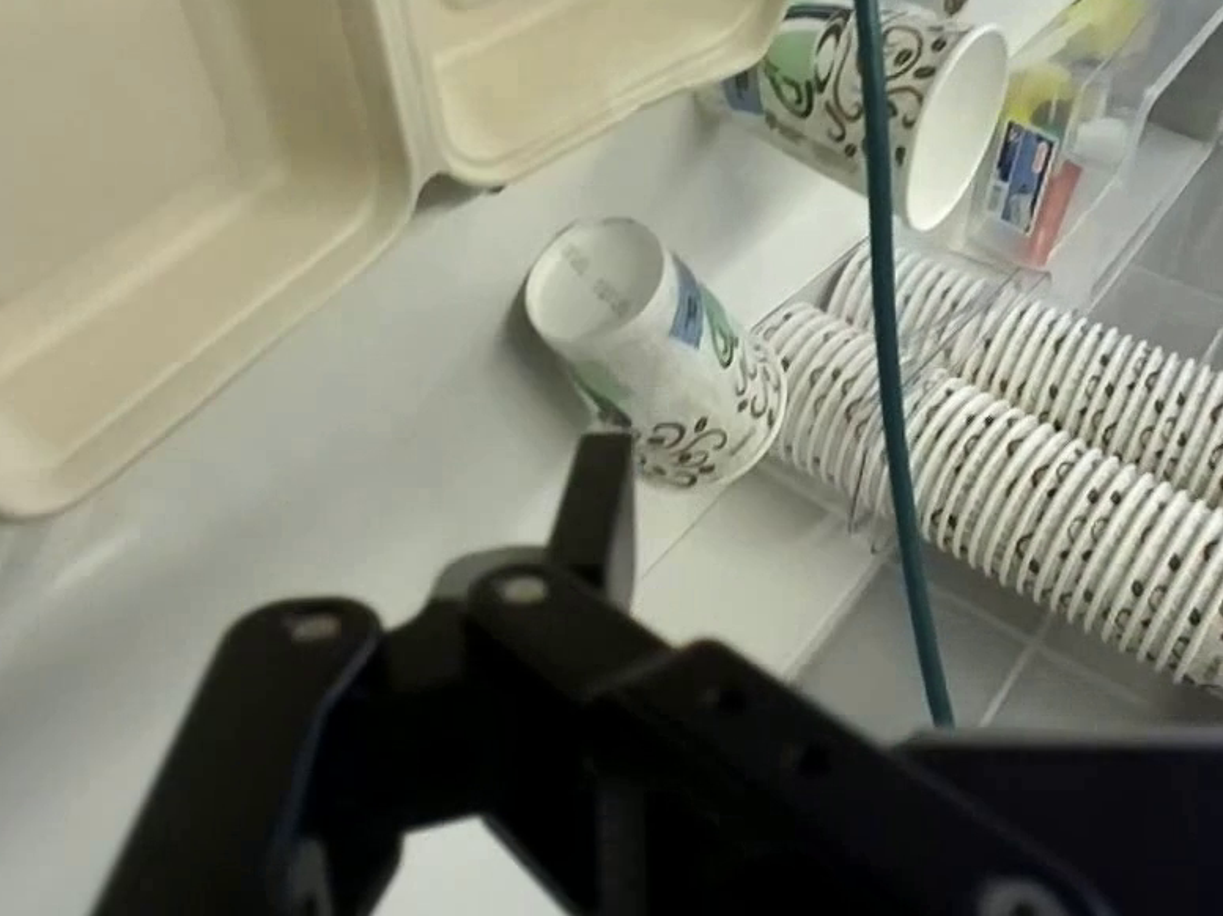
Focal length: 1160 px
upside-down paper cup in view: yes
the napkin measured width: not visible
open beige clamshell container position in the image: <136, 81>
